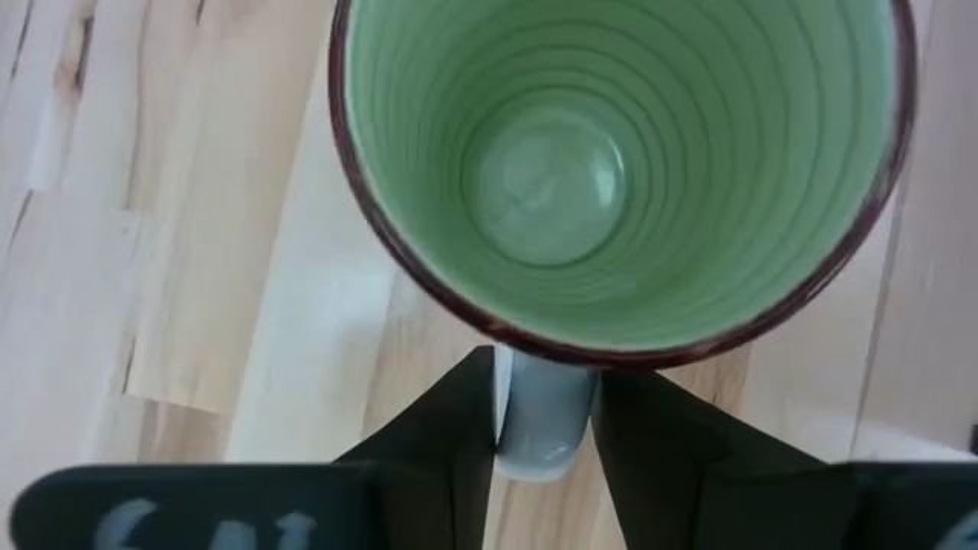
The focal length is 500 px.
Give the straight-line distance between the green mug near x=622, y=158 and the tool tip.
about 7.7 cm
